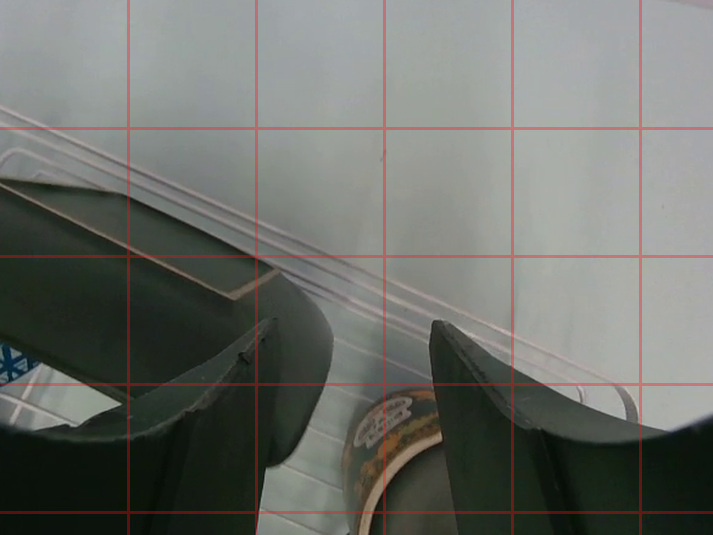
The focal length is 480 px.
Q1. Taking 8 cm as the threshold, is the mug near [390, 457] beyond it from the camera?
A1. Yes.

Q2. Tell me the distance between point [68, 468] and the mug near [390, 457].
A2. 17.5 cm.

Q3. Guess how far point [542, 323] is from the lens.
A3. 35.3 cm.

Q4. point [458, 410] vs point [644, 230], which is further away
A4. Point [644, 230].

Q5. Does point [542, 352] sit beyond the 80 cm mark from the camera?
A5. No.

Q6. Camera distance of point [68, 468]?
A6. 4.6 cm.

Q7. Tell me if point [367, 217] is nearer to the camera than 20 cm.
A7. No.

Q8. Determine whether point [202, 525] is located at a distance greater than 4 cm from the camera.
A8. Yes.

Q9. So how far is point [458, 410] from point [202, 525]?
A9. 5.8 cm.

